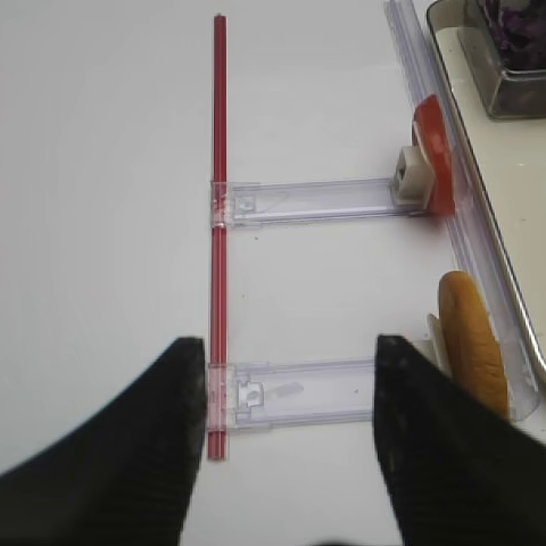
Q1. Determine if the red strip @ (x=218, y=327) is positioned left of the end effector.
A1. yep

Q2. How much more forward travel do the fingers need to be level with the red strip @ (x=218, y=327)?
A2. 8.2 in

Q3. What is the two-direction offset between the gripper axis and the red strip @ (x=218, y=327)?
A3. left: 1.7 in, then down: 4.2 in

